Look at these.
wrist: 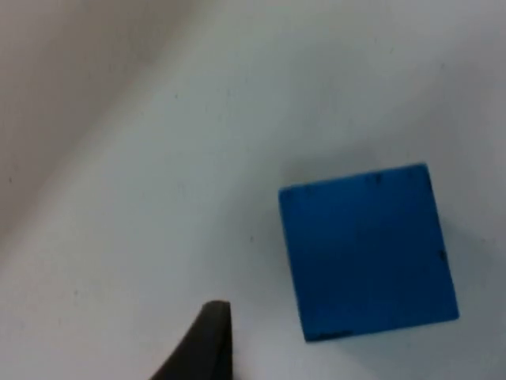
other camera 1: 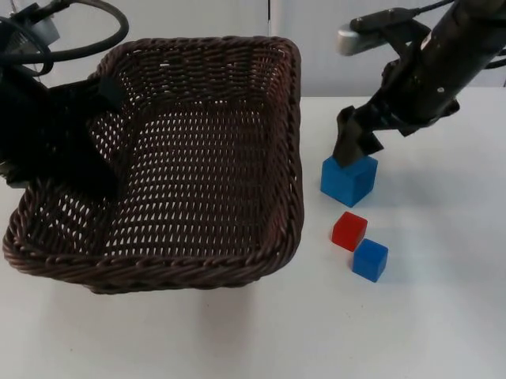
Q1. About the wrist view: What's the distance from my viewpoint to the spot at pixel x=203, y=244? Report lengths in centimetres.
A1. The spot at pixel x=203, y=244 appears at a camera distance of 21.4 centimetres.

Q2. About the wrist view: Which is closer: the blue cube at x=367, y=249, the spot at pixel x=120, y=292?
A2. In the comparison between the blue cube at x=367, y=249 and the spot at pixel x=120, y=292, the closer to the camera is the blue cube at x=367, y=249.

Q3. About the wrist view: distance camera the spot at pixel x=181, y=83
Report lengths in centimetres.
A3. Seen from the camera, the spot at pixel x=181, y=83 lies at a depth of 22.2 centimetres.

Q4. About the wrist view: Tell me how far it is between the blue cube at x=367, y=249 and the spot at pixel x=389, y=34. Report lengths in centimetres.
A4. Between the blue cube at x=367, y=249 and the spot at pixel x=389, y=34, the distance is 11.4 centimetres.

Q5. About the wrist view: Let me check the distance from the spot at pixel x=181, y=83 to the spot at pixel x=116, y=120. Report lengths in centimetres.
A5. A straight line from the spot at pixel x=181, y=83 to the spot at pixel x=116, y=120 would be 3.4 centimetres long.

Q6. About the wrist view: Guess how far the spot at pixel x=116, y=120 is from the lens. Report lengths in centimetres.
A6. The picture puts the spot at pixel x=116, y=120 at a depth of 22.1 centimetres.

